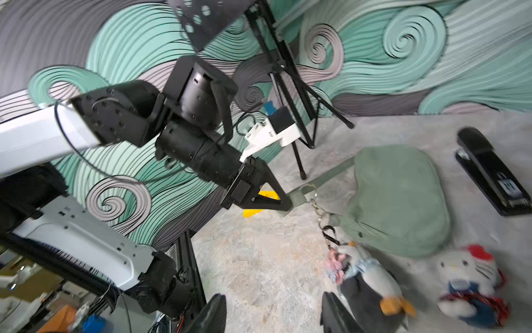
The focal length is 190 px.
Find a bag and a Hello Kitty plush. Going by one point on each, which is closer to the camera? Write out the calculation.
Bag: pixel (396, 217), depth ≈ 33.5 cm
Hello Kitty plush: pixel (470, 273), depth ≈ 20.2 cm
Compare the depths: 20.2 < 33.5
Answer: Hello Kitty plush
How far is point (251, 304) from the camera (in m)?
0.367
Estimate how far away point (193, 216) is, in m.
0.715
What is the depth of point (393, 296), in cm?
21.8
